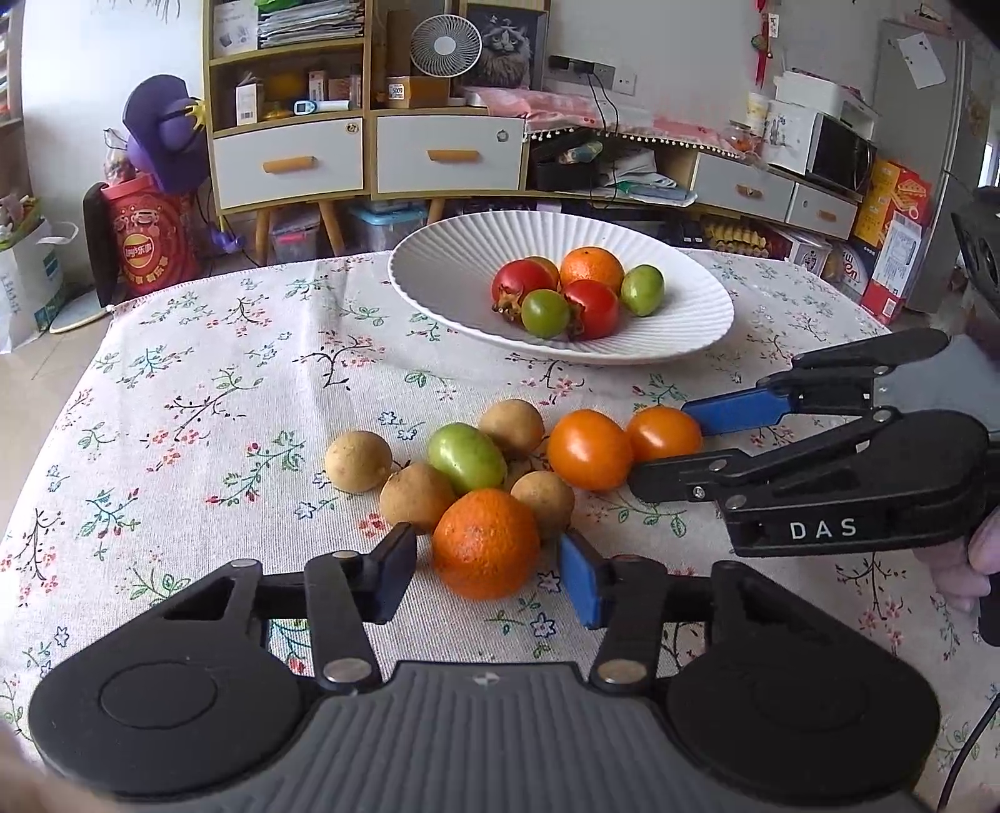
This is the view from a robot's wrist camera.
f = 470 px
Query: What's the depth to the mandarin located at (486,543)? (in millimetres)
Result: Looks like 136 millimetres.
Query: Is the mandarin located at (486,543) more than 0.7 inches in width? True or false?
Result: True
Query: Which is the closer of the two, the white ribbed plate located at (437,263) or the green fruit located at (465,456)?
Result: Should be the green fruit.
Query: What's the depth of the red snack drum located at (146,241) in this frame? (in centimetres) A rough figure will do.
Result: 88 centimetres.
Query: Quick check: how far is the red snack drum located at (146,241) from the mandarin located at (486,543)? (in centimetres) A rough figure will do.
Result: Around 125 centimetres, point to point.
